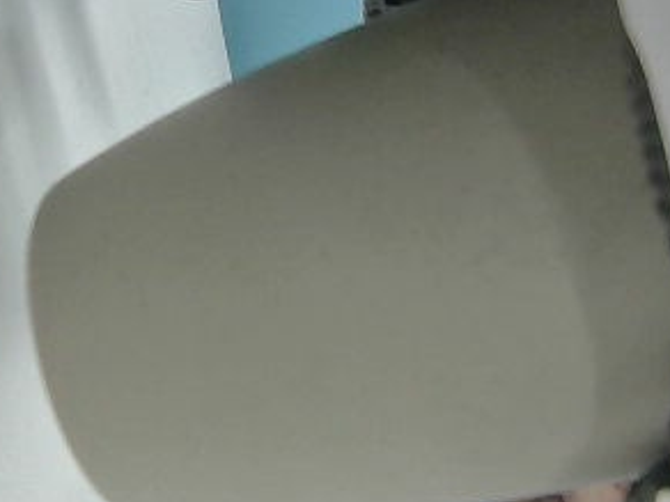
point [382, 310] distance from lens:
10.9 centimetres
the beige cup at [363, 269] distance from viewpoint:
11.0 centimetres
point [340, 484] depth:
12.1 centimetres
point [501, 367] observed depth:
10.8 centimetres
